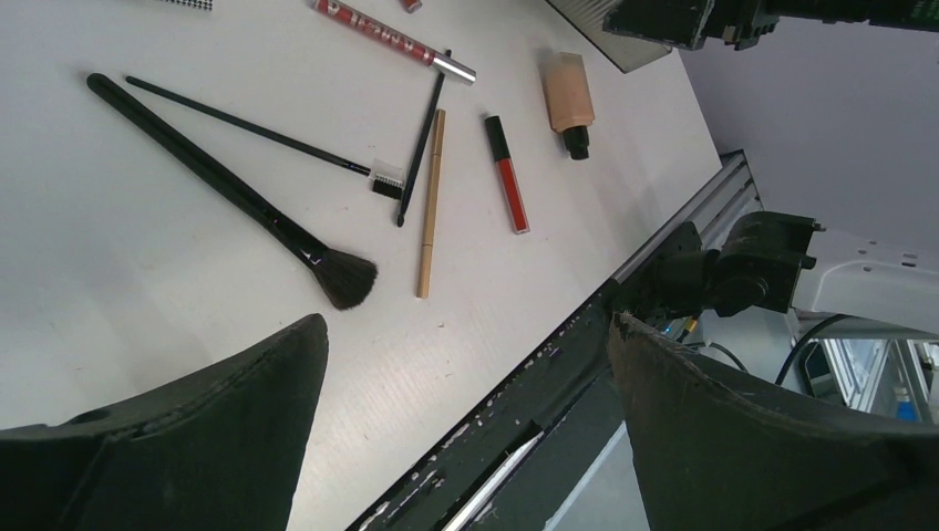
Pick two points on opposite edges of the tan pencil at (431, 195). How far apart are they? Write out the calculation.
True size: about 15.2 cm
Opposite edges: (422, 298), (440, 109)
Apparent size = sqrt((440 - 422)^2 + (298 - 109)^2) = 190 px
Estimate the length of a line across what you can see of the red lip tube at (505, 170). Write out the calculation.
True size: about 10.4 cm
Opposite edges: (490, 116), (522, 232)
Apparent size = sqrt((522 - 490)^2 + (232 - 116)^2) = 120 px
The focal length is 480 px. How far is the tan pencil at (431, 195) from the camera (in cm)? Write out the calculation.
Distance = focal length * true size / apparent size = 480 * 15.2 / 190 = 38.4 cm
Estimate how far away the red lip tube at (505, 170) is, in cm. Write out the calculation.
Distance = focal length * true size / apparent size = 480 * 10.4 / 120 = 41.6 cm
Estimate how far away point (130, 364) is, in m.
0.25
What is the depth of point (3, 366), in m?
0.22
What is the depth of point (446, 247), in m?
0.38
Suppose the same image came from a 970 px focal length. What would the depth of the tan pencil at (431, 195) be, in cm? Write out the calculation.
Distance = focal length * true size / apparent size = 970 * 15.2 / 190 = 77.6 cm
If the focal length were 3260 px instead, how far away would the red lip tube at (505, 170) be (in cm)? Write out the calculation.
Distance = focal length * true size / apparent size = 3260 * 10.4 / 120 = 282.5 cm
